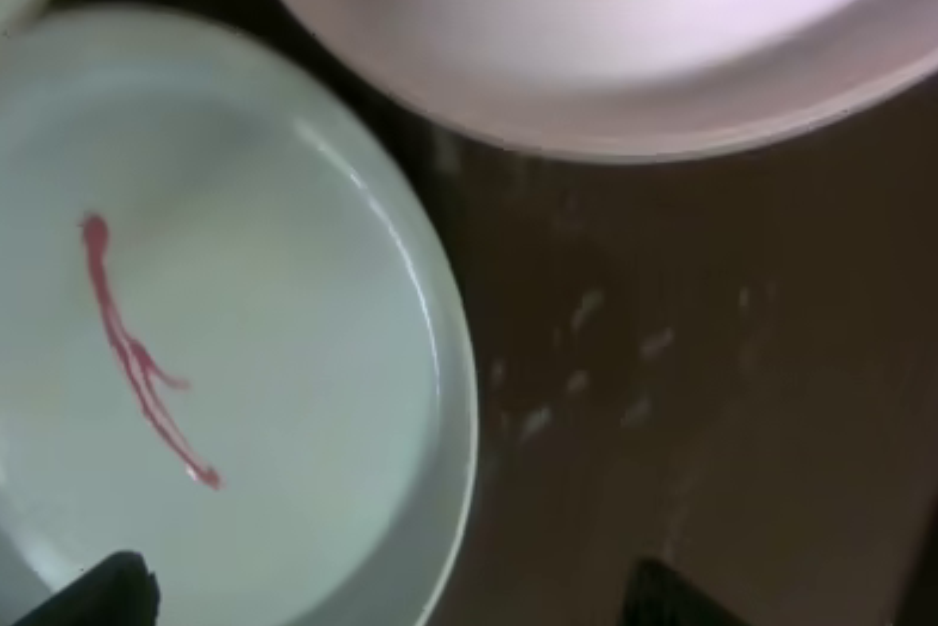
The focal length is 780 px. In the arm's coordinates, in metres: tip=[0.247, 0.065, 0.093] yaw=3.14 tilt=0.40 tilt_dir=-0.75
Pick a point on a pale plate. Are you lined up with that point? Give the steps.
Pale plate: at (132, 120)
Going straight down, the gripper lands at: (506, 392)
Error right in the picture ≈ -0.098 m
Error up in the picture ≈ 0.066 m
Picture right, in the arm's axes = (cos(yaw), sin(yaw)) = (cos(3.14), sin(3.14)) = (-1.000, 0.002)
Picture up, in the arm's axes = (-sin(yaw), cos(yaw)) = (-0.002, -1.000)
Move = error right × picture right + error up × picture up = -0.098 × (-1.000, 0.002) + 0.066 × (-0.002, -1.000) = (0.098, -0.066) m
Target = tip + move = (0.247, 0.065) + (0.098, -0.066) = (0.345, -0.001) m
Length of the move = √(0.098² + (-0.066)²) = 0.118 m
Lined up (within 0.02 m)? 0.118 ≥ 0.02, so no
